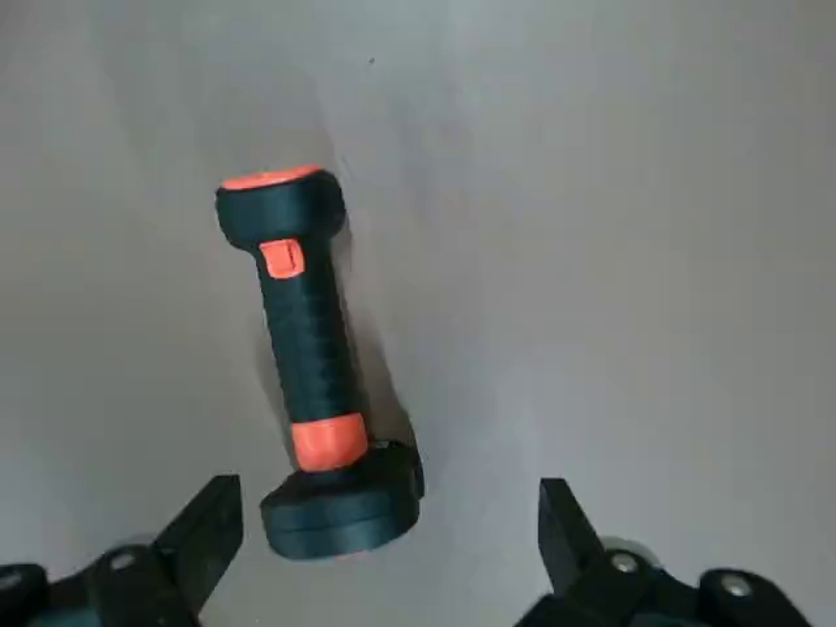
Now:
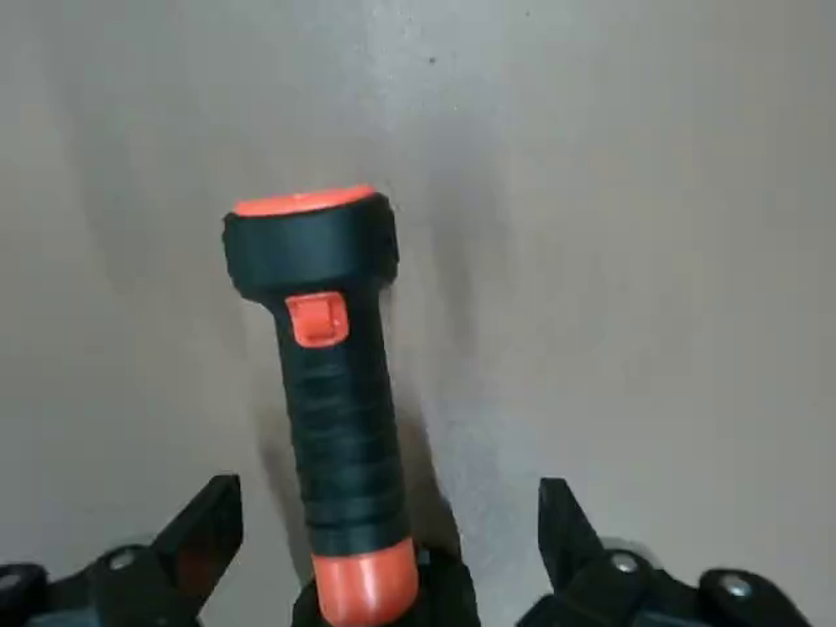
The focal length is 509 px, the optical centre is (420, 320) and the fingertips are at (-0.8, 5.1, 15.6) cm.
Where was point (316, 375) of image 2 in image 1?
[284, 298]
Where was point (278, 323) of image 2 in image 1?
[257, 261]
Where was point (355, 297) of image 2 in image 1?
[308, 242]
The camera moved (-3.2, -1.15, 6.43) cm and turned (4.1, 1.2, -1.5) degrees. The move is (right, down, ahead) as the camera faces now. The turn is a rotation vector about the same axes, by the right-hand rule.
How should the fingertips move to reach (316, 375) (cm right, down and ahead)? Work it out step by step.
Same point in image 1: (284, 298)
Lens distortion: small
Without the rotation = (284, 298) rotated by (-4.1, -1.2, 1.5) degrees = (273, 331)
Parallax in y = 331 - 375 = -44 px
Pixels from centre = 331 - 320 = 11 px
Depth = (focal length × move down - pixels from centre × move ahead) / parallax = (509 × (-1.15) - 11 × 6.43) / (-44) = (-585.35 - 70.73) / (-44) = -656.08 / (-44) = 14.9 cm
Right of the camera = (x - centre x) × depth / focal length = (316 - 420) × 14.9 / 509 = -3.0 cm
Down from the camera = (y - centre y) × depth / focal length = (375 - 320) × 14.9 / 509 = 1.6 cm
Offset = (right, down, depth) - fingertips = (-3.0, 1.6, 14.9) - (-0.8, 5.1, 15.6) = (-2.2, -3.5, -0.7) cm
Is that point where the fingertips would close? no
